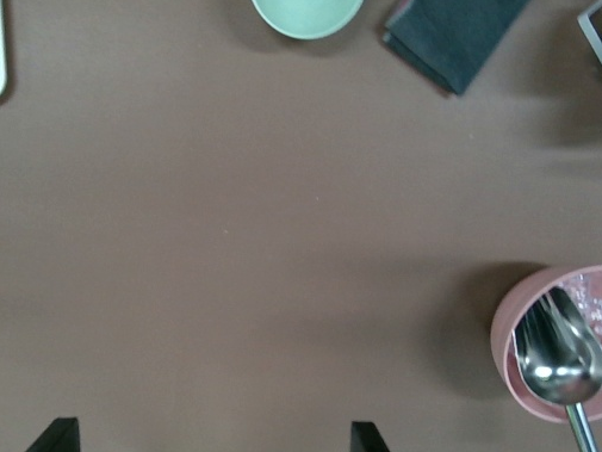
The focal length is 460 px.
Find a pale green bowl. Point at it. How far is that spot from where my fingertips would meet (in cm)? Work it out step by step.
Where the fingertips would meet: pixel (219, 432), depth: about 16.4 cm
Pale green bowl: pixel (306, 6), depth: about 49.6 cm
Forward = object depth - fingertip depth = 49.6 - 16.4 = 33.2 cm
Right of the fingertips: about 7.3 cm
Down from the fingertips: about -33.9 cm
Distance = sqrt(forward^2 + right^2 + down^2) = sqrt(33.2^2 + 7.3^2 + (-33.9)^2) = 48.0 cm
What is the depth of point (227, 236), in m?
0.572
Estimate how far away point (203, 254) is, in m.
0.577
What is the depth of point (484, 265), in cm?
59.3
